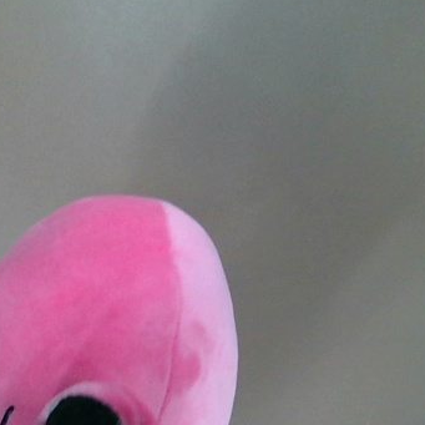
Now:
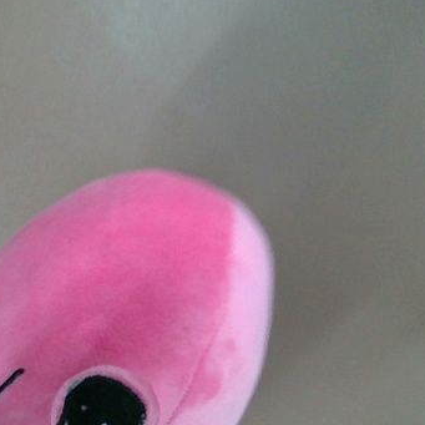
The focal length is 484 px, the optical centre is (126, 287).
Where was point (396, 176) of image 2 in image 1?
[420, 70]
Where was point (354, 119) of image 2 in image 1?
[368, 15]
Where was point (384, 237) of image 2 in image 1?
[415, 138]
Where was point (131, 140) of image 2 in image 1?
[143, 71]
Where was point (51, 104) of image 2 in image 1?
[59, 46]
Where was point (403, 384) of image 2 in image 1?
out of view
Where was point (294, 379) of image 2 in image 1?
[340, 302]
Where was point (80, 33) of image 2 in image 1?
out of view
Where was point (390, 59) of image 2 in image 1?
out of view
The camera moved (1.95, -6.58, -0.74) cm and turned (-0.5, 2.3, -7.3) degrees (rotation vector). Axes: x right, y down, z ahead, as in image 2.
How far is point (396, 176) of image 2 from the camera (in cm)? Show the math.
Same point in image 1: (420, 70)
Lens distortion: too large to triangulate
Depth ≈ 47.6 cm
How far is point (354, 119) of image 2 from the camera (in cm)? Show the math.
Same point in image 1: (368, 15)
Lens distortion: small
Corrected for the turn = (368, 15) rotated by (0.5, -2.3, 7.3) degrees = (377, 46)
Parallax in y = 46 - 119 = -73 px
Pixels from centre = 46 - 287 = -241 px
Depth = (focal length * move down - pixels from centre * move ahead) / parallax = (484 * (-6.58) - (-241) * (-0.74)) / (-73) = (-3184.72 - 178.34) / (-73) = -3363.06 / (-73) = 46.1 cm
